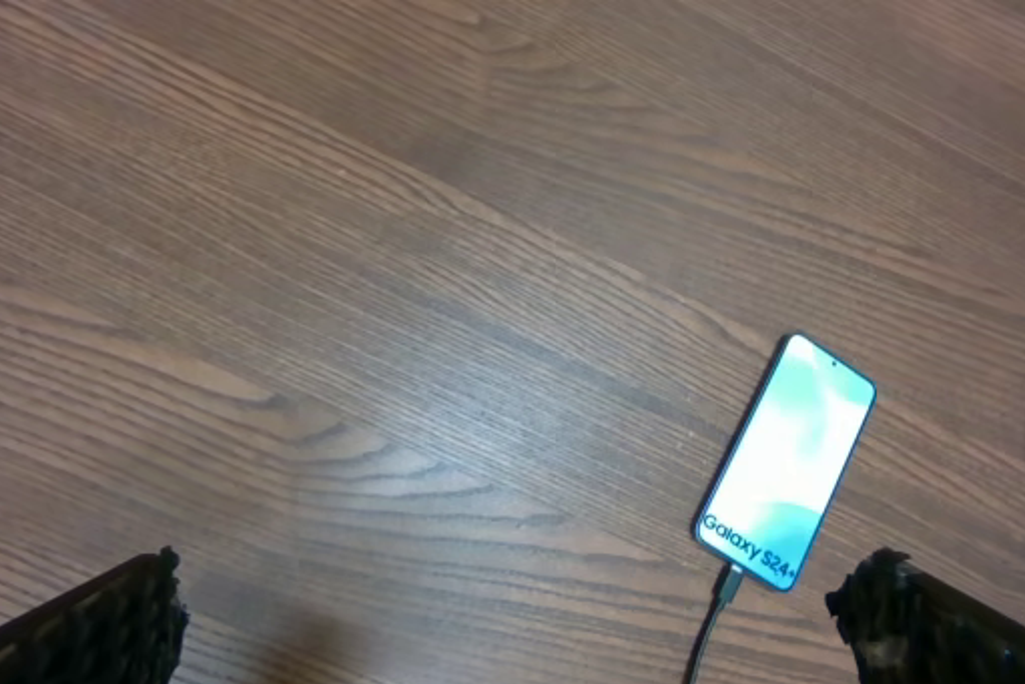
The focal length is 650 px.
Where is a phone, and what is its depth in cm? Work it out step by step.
Position in the image: (783, 468)
Opposite edges: (740, 564), (834, 355)
Apparent span = √((834 − 740)² + (564 − 355)²) = 229 px
True span ≈ 15.4 cm
Distance = focal length × true span / apparent span = 650 × 15.4 / 229 = 43.7 cm
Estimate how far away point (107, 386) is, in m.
0.353
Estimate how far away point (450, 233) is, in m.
0.407
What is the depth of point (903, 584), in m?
0.081
